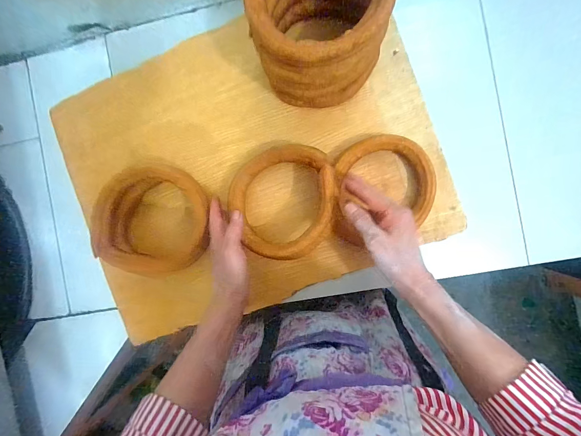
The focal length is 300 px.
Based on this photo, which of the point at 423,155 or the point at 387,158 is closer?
the point at 423,155

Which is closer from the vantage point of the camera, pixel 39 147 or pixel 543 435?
pixel 543 435

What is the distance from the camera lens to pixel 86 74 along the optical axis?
528mm

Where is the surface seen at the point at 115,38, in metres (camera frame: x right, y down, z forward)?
(-0.301, -0.307, 0.517)

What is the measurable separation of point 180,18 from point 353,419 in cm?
61.7

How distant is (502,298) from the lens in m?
1.235

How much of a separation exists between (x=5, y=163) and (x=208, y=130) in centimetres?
37.1

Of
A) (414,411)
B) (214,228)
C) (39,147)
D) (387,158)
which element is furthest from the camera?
(39,147)

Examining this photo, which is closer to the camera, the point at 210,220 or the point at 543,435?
the point at 543,435

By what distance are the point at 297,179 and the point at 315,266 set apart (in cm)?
14.3

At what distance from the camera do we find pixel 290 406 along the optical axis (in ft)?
0.690

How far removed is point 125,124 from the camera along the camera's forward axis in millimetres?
507

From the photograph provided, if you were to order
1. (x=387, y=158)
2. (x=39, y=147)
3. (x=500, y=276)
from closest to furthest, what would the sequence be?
(x=387, y=158) < (x=39, y=147) < (x=500, y=276)

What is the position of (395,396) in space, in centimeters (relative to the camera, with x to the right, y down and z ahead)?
(7.4, 12.5, 21.1)

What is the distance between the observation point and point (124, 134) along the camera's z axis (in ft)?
1.664

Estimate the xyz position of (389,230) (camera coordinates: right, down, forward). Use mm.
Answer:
(108, 14, 331)

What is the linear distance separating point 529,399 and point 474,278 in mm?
1169

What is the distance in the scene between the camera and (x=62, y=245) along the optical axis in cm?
53.1

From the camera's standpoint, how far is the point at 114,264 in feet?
1.565

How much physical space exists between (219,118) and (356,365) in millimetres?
416

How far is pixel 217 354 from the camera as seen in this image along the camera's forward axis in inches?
13.13

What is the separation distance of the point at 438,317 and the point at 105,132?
1.847ft

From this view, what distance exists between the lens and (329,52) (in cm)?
32.3
